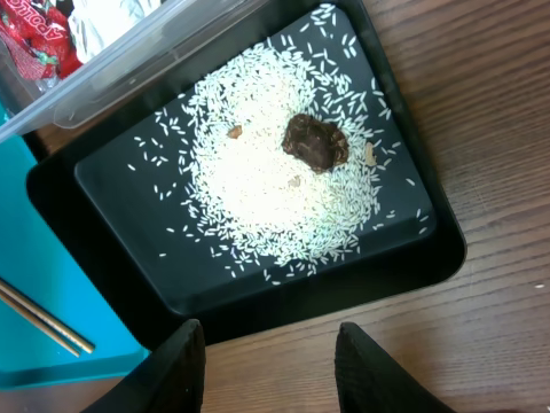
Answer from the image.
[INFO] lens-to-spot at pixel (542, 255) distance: 10 in
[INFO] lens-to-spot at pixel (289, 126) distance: 10 in
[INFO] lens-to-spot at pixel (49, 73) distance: 9 in
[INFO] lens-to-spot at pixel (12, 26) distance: 9 in
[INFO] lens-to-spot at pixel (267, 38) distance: 9 in
